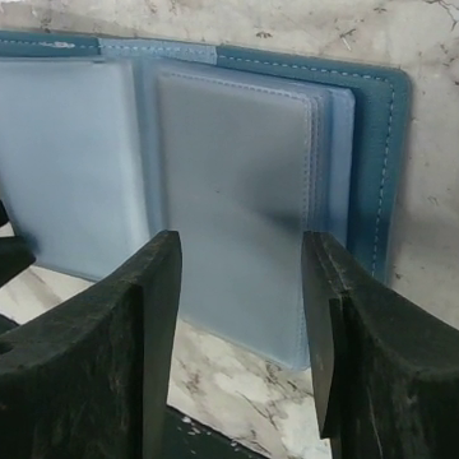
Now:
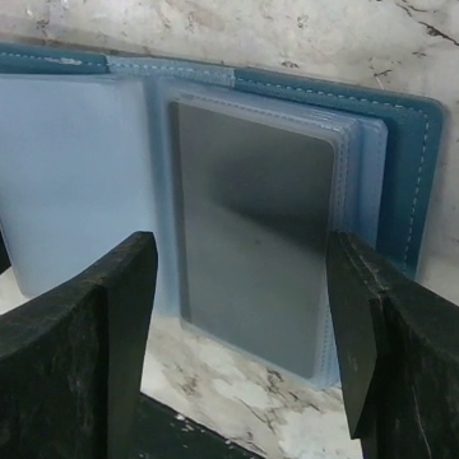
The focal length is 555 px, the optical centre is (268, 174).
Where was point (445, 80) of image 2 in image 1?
[406, 33]
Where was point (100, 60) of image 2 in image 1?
[91, 43]
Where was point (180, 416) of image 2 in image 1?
[186, 418]
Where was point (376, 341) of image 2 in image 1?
on the gripper
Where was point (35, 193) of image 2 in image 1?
[37, 180]
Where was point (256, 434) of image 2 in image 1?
[260, 431]
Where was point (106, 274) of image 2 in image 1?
on the gripper
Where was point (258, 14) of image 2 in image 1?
out of view
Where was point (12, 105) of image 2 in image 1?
[14, 93]
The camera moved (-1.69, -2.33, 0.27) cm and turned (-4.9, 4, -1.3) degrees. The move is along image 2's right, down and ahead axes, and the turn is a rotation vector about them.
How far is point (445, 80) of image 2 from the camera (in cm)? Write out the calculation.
In image 1: (406, 33)
Lens distortion: small
Corrected for the turn = (406, 33) rotated by (4.9, -4, 1.3) degrees = (372, -13)
Disparity in y = -13 − 80 = -93 px
Pixels from centre = -13 − 174 = -187 px
Depth = (focal length × move down − pixels from centre × move ahead) / disparity = (555 × (-2.33) − (-187) × 0.27) / (-93) = (-1293.15 − (-50.49)) / (-93) = -1242.66 / (-93) = 13.4 cm
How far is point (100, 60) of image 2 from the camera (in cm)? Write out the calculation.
In image 1: (91, 43)
Lens distortion: small
Corrected for the turn = (91, 43) rotated by (4.9, -4, 1.3) degrees = (46, -17)
Disparity in y = -17 − 60 = -77 px
Pixels from centre = -17 − 174 = -191 px
Depth = (focal length × move down − pixels from centre × move ahead) / disparity = (555 × (-2.33) − (-191) × 0.27) / (-77) = (-1293.15 − (-51.57)) / (-77) = -1241.58 / (-77) = 16.1 cm
